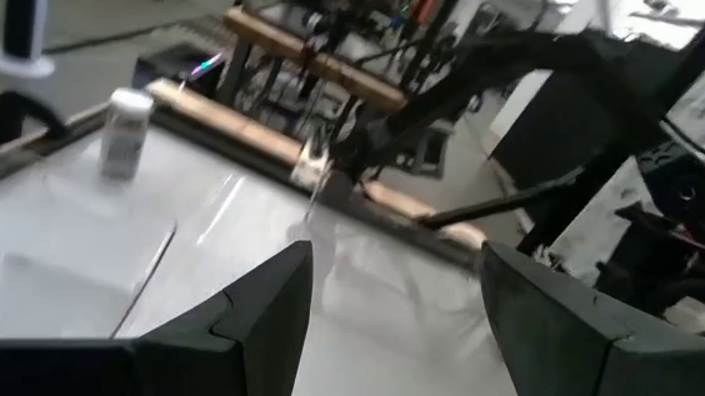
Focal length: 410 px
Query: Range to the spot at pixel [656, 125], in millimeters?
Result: Looks like 407 mm.
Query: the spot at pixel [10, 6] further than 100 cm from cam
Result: Yes
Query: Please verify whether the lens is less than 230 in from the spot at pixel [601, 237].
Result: Yes
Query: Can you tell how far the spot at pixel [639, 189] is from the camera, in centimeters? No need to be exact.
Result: The camera is 248 cm from the spot at pixel [639, 189].
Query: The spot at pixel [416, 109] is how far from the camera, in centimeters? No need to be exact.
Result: It's about 59 cm away.
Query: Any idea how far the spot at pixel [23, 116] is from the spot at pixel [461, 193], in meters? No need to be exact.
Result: It's about 3.33 m.
